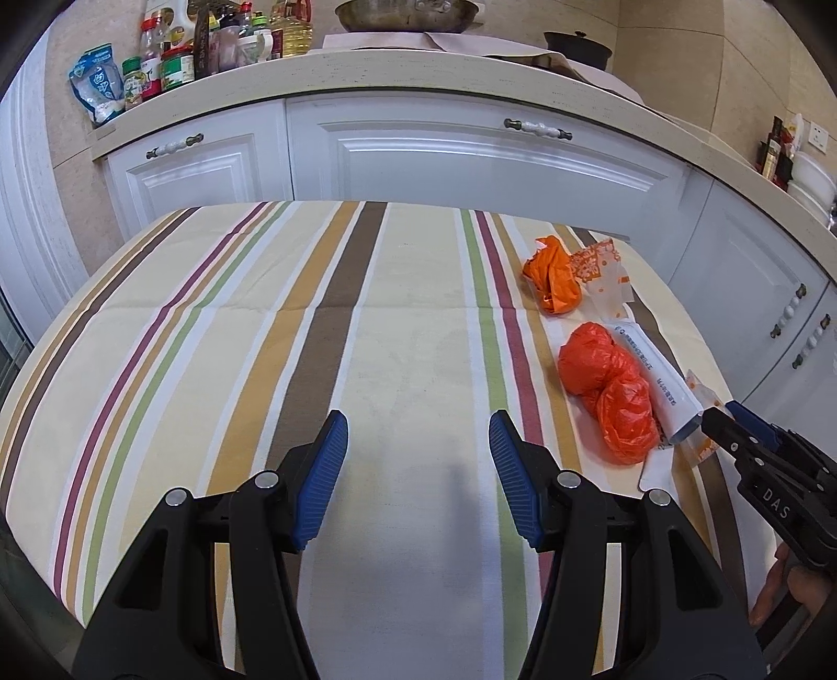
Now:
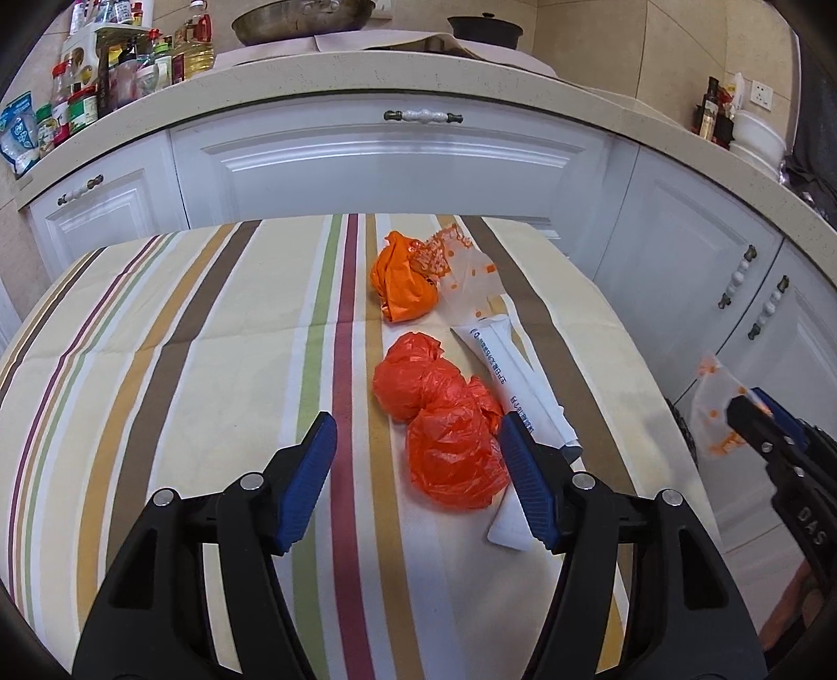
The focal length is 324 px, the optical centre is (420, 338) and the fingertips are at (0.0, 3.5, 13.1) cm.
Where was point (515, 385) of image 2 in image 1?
[660, 371]
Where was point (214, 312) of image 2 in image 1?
[369, 283]
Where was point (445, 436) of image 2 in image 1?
[634, 399]
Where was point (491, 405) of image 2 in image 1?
[647, 383]
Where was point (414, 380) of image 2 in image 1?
[605, 358]
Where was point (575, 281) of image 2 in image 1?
[669, 298]
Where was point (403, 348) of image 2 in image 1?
[589, 333]
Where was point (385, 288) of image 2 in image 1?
[548, 284]
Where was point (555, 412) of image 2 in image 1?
[690, 395]
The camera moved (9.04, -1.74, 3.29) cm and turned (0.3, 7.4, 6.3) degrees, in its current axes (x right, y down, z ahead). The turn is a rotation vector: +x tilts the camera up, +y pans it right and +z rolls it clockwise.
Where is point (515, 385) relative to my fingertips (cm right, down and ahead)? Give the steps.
Same point in image 1: (660, 371)
Lens distortion: too large to triangulate
Depth by eye ≈ 15.9 cm
Right of the camera ≈ 4.9 cm
Down from the camera ≈ 2.4 cm
From the fingertips = (right, down, depth) − fingertips = (4.9, 2.4, 15.9) − (0.0, 3.5, 13.1) = (4.9, -1.1, 2.8) cm
Between the fingers? no
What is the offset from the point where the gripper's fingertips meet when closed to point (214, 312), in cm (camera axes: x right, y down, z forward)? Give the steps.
Same point in image 1: (369, 283)
Lens distortion: too large to triangulate
Depth by eye ≈ 23.3 cm
Right of the camera ≈ -17.3 cm
Down from the camera ≈ -2.2 cm
From the fingertips = (right, down, depth) − fingertips = (-17.3, -2.2, 23.3) − (0.0, 3.5, 13.1) = (-17.3, -5.7, 10.2) cm
Between the fingers? no
